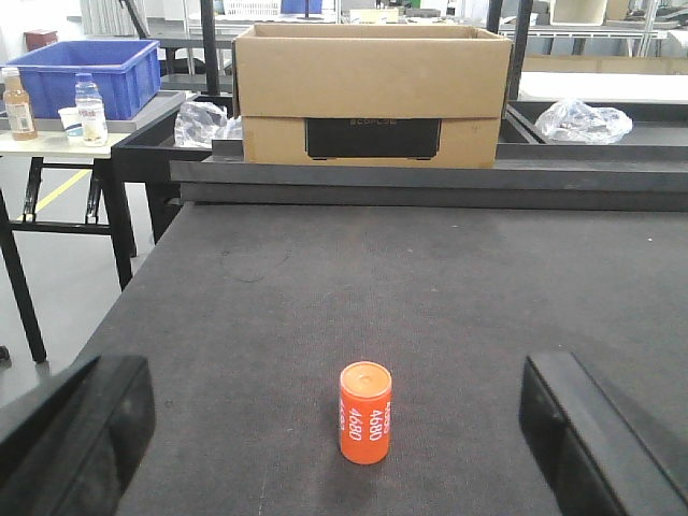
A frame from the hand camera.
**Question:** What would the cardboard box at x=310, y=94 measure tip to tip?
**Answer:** 45.6 centimetres

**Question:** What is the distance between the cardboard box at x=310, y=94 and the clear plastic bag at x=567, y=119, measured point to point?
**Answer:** 107.8 centimetres

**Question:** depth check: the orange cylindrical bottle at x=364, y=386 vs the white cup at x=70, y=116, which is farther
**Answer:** the white cup

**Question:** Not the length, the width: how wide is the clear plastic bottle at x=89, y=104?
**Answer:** 6.2 centimetres

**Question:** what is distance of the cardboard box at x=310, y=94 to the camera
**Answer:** 90.5 centimetres

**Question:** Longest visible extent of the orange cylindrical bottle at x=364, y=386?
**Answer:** 8.8 centimetres

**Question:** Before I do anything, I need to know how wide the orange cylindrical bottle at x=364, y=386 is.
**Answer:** 4.3 centimetres

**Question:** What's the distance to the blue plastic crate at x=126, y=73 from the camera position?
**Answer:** 148.4 centimetres

